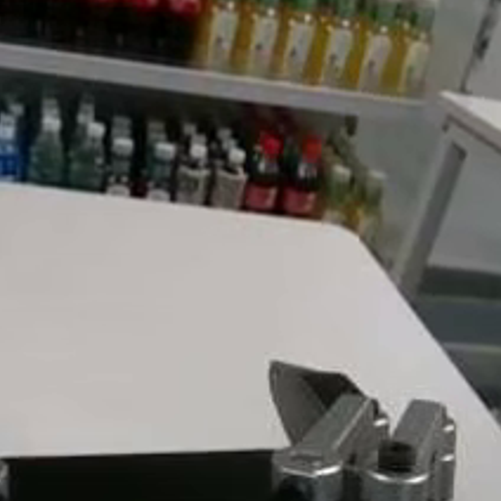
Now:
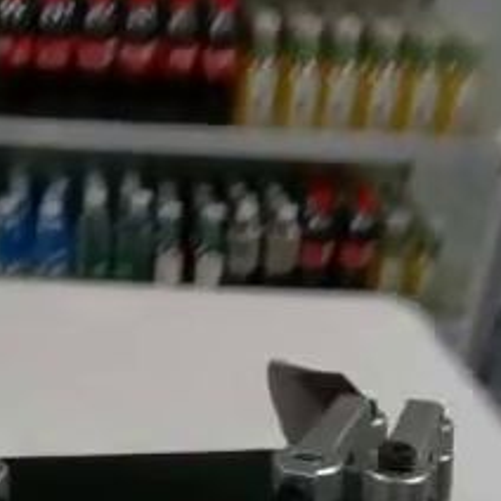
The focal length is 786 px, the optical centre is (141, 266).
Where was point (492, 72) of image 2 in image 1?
[442, 35]
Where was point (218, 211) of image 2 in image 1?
[170, 149]
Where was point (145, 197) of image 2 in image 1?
[98, 129]
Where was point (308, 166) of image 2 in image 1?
[261, 110]
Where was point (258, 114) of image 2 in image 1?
[217, 55]
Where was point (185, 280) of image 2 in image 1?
hidden
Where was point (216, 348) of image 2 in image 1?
[175, 256]
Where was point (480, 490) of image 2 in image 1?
[405, 388]
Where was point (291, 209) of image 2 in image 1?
[240, 153]
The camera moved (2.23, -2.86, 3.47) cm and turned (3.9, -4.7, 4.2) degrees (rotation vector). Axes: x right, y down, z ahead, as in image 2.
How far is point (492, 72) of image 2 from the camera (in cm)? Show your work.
Match in image 1: (442, 35)
Lens distortion: small
Corrected for the turn = (442, 35) rotated by (-3.9, 4.7, -4.2) degrees = (496, 61)
Parallax in y = 61 − 72 = -11 px
Pixels from centre = 61 − 266 = -205 px
Depth = (focal length × move down − pixels from centre × move ahead) / parallax = (786 × (-2.86) − (-205) × 3.47) / (-11) = (-2247.96 − (-711.35)) / (-11) = -1536.61 / (-11) = 139.7 cm
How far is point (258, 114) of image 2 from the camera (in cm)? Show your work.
Match in image 1: (217, 55)
Lens distortion: small
Corrected for the turn = (217, 55) rotated by (-3.9, 4.7, -4.2) degrees = (267, 102)
Parallax in y = 102 − 114 = -12 px
Pixels from centre = 102 − 266 = -164 px
Depth = (focal length × move down − pixels from centre × move ahead) / parallax = (786 × (-2.86) − (-164) × 3.47) / (-12) = (-2247.96 − (-569.08)) / (-12) = -1678.88 / (-12) = 139.9 cm
